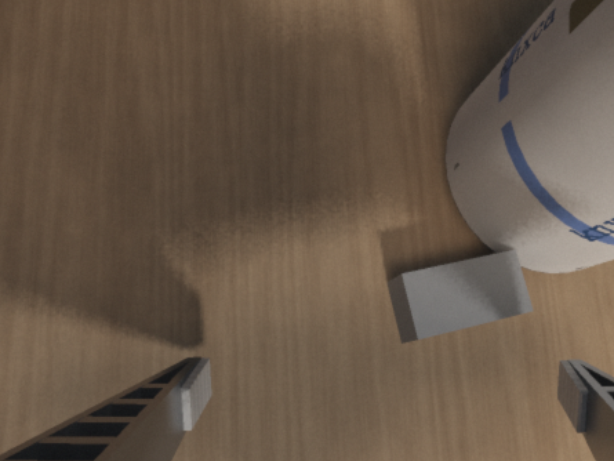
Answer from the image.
<question>Compute the depth of the block located at <458, 296> in camera coordinates. Tell me briefly.</question>
<answer>Around 0.164 m.</answer>
<question>What is the depth value of the point at <44, 289>? Tell me briefly.</question>
<answer>Roughly 0.166 m from the viewpoint.</answer>
<question>I need the actual distance from the point at <236, 454> to the block located at <458, 296>, not the on-screen one. Tell me briefly.</question>
<answer>I get 0.070 m.</answer>
<question>what depth is the point at <529, 362> at
Tell me briefly.</question>
<answer>Looks like 0.178 m.</answer>
<question>Is the point at <443, 402> in excess of 0.1 m from the lens? Yes or no?</question>
<answer>yes</answer>
<question>Report the point-to-point distance between the point at <44, 289> and the point at <112, 191>. Tell me briefly.</question>
<answer>Looks like 0.030 m.</answer>
